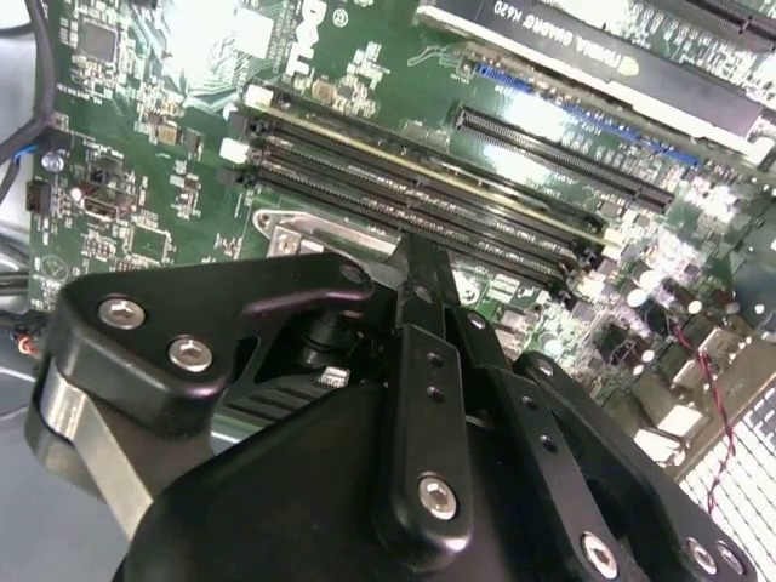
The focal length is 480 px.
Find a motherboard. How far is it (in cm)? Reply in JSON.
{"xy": [580, 146], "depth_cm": 18.6}
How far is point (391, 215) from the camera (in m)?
0.20
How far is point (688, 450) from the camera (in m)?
0.22
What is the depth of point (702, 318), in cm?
21.1
